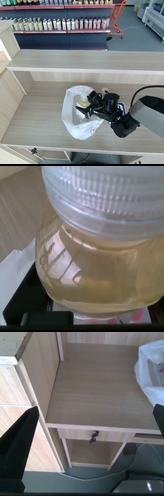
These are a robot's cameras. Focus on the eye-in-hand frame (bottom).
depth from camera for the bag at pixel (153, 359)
65.4 centimetres

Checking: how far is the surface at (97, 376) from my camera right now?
63.8 centimetres

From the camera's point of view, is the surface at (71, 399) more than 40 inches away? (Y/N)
N

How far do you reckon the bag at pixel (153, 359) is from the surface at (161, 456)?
82.3 centimetres

